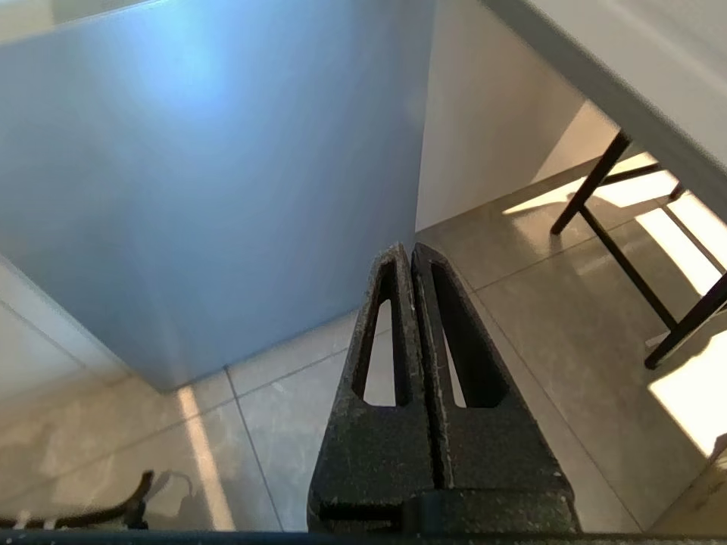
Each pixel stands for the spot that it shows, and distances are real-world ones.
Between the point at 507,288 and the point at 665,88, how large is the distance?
95.7 cm

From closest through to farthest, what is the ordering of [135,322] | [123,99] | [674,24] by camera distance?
1. [674,24]
2. [123,99]
3. [135,322]

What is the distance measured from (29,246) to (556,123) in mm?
1033

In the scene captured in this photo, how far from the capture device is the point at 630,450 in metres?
0.995

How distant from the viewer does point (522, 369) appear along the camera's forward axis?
1.099m

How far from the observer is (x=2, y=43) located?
452mm

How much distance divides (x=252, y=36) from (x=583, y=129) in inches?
36.02

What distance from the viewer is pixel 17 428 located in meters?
1.086

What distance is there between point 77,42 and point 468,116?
67.7 cm

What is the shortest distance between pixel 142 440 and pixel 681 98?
3.678ft

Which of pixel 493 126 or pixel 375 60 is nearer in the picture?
pixel 375 60

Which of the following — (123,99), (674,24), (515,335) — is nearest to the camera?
(674,24)

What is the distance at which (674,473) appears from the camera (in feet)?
3.169

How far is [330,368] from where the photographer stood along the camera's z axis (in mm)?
1119

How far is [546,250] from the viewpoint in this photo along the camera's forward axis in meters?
1.272

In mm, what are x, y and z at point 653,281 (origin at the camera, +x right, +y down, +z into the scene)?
(730, 24, 1217)

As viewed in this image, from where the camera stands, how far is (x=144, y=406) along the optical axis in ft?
3.620

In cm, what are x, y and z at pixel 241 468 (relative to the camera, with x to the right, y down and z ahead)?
(-25.0, 40.4, 101.2)

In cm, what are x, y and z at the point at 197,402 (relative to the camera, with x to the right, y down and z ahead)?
(-37.1, 29.1, 110.3)

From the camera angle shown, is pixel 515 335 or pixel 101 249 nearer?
pixel 101 249

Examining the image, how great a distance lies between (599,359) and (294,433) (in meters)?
0.700

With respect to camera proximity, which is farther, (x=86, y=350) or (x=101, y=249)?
(x=86, y=350)

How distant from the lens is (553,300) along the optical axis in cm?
119.5
